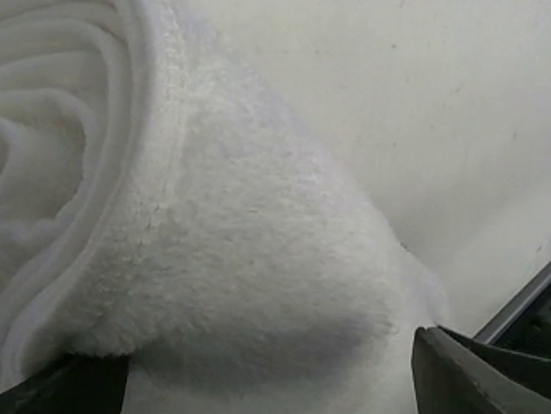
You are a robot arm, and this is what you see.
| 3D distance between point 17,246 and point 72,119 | 2.6 cm |
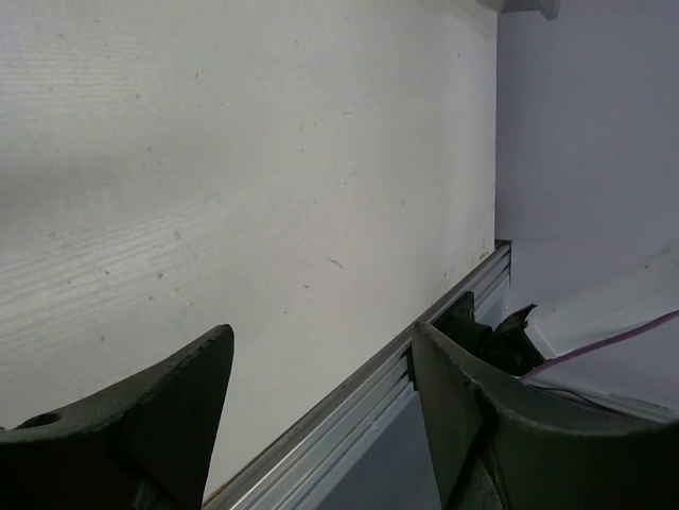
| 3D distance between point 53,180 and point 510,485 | 24.9 cm |
